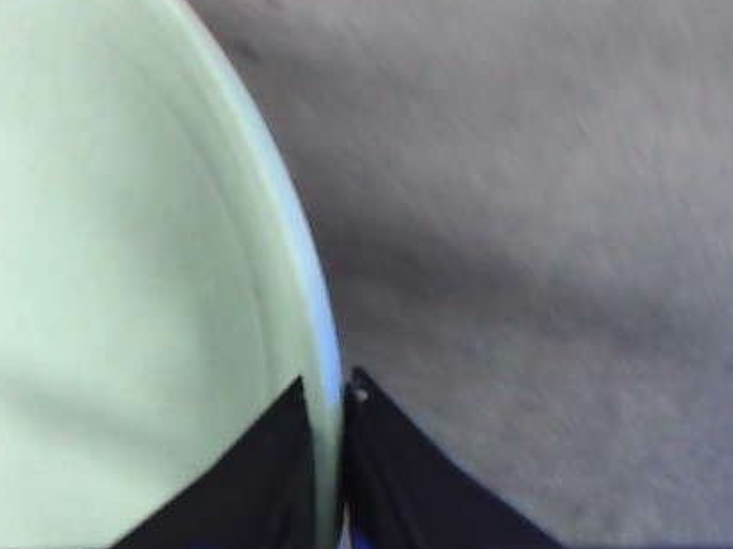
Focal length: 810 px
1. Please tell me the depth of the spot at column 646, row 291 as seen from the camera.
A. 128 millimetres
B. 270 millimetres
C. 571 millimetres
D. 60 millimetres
B
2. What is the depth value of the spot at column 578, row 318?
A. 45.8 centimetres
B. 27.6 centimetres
B
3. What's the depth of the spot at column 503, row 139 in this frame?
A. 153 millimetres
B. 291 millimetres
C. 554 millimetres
B
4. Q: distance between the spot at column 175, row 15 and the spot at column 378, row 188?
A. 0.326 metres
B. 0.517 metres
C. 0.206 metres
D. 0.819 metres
C
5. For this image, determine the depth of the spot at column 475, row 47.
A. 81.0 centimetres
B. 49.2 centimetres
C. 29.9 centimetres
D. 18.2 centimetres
C
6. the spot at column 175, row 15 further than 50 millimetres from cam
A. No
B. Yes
B
